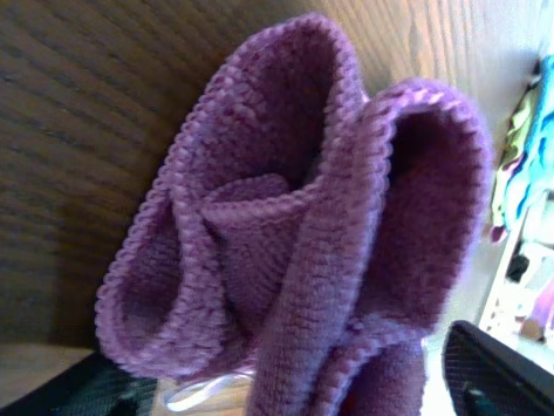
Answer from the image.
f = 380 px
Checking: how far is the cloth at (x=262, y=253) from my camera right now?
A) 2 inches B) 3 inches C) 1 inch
B
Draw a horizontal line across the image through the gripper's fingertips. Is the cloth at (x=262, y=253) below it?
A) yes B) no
B
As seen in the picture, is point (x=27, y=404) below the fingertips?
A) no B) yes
B
